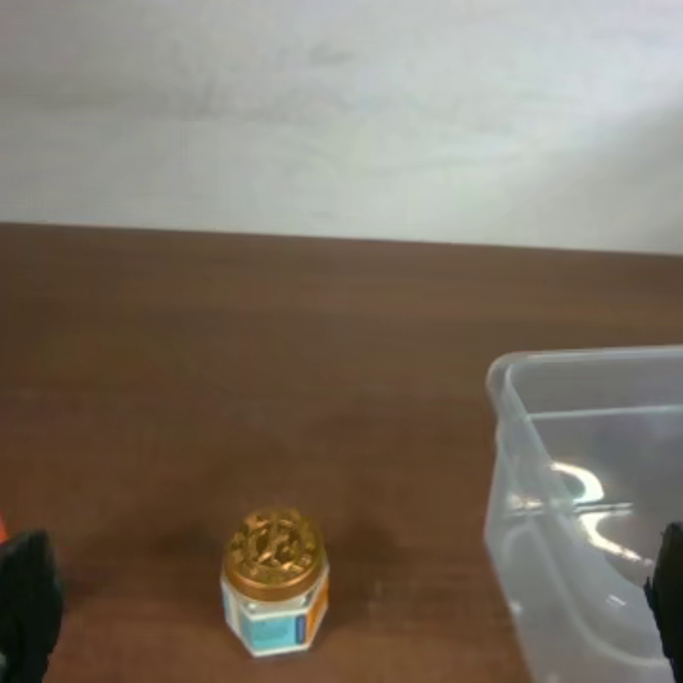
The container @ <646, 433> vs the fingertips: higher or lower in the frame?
higher
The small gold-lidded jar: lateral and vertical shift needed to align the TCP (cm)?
left: 3.4 cm, down: 11.2 cm
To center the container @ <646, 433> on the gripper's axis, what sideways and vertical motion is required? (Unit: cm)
right: 15.5 cm, down: 12.0 cm
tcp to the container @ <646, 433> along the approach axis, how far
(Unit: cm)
20.9 cm
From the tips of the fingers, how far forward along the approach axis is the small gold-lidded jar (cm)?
10.5 cm
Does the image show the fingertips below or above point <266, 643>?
above
